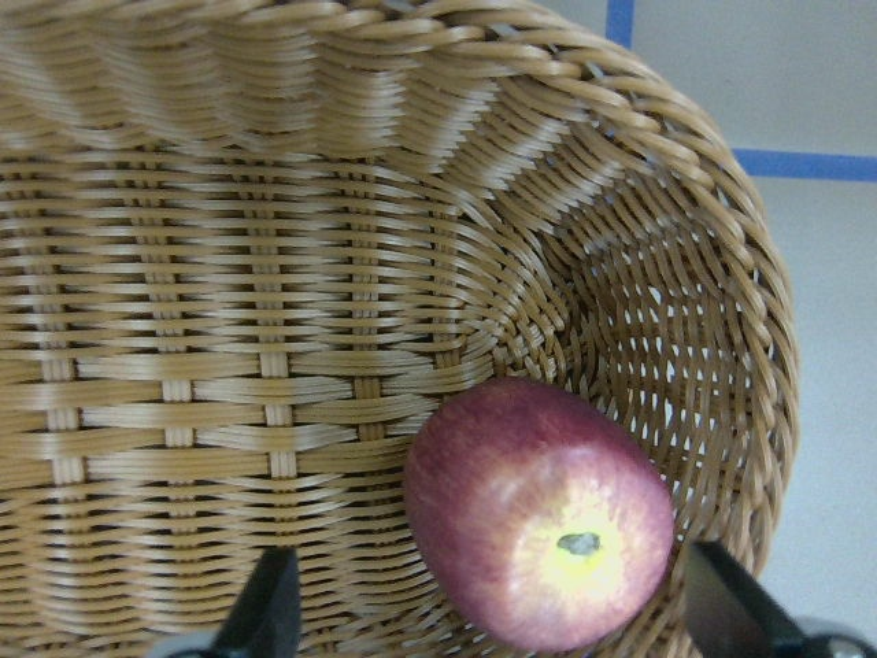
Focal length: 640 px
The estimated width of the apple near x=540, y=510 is 3 inches.
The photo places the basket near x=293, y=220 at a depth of 8 inches.
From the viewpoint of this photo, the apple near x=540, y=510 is 7 inches away.
